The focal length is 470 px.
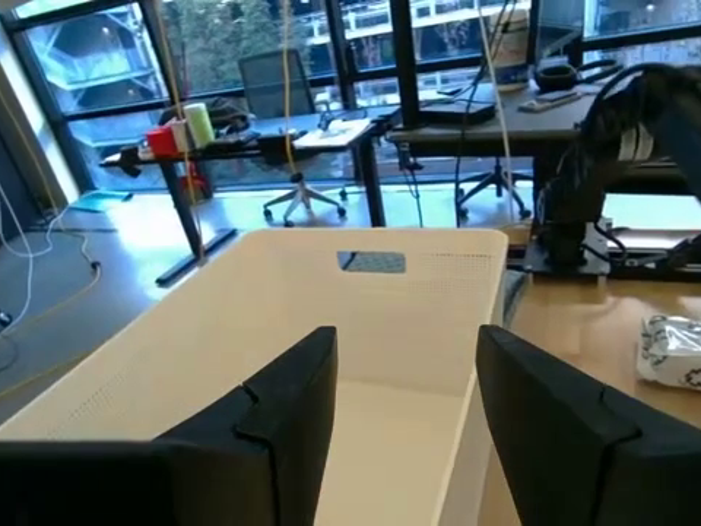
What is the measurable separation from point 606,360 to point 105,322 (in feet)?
9.147

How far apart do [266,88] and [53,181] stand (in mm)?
2391

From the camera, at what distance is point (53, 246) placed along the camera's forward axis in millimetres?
3996

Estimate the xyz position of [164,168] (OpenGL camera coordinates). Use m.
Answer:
(-1.097, 0.555, -2.819)

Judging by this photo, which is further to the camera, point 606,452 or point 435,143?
point 435,143

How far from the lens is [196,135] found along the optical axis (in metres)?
2.485

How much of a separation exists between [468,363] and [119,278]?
3.202 meters

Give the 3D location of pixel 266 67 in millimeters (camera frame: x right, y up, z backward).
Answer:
(-610, 1421, -3466)

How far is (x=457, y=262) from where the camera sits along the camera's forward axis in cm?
48.1

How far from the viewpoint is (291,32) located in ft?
11.536

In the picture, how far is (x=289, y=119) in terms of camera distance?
2795mm

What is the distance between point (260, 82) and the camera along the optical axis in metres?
3.482

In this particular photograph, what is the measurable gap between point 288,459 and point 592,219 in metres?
0.719

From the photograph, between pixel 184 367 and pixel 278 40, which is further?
pixel 278 40

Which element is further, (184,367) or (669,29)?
(669,29)

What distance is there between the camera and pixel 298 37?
351.8cm

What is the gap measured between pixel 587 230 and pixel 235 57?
3426 mm

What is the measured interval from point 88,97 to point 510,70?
4.253m

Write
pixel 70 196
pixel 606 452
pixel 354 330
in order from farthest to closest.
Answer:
pixel 70 196, pixel 354 330, pixel 606 452

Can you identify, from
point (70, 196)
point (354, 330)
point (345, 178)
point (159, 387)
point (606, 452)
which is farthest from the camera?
point (70, 196)

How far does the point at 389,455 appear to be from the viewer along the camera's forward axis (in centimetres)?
50.2

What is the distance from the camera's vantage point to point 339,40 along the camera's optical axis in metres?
3.459

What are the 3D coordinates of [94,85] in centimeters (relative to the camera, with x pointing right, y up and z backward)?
(-228.9, 158.6, -427.3)
